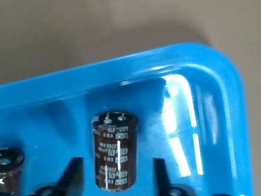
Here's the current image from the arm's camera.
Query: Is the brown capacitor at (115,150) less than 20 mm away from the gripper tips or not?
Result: no
